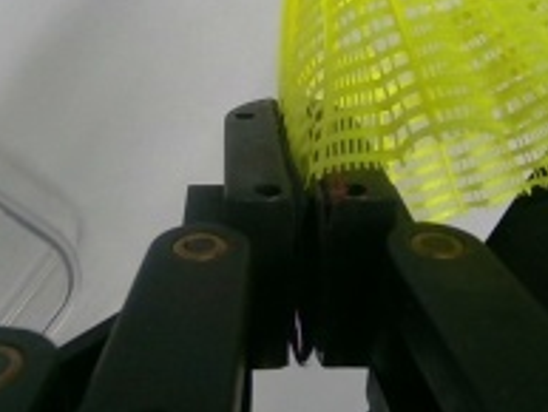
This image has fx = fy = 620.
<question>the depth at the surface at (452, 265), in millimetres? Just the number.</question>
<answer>78</answer>
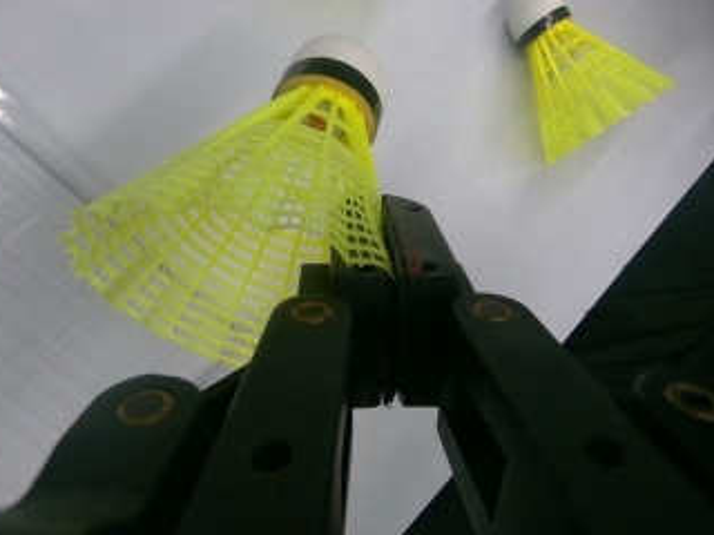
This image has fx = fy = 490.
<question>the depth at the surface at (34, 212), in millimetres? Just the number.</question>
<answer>197</answer>
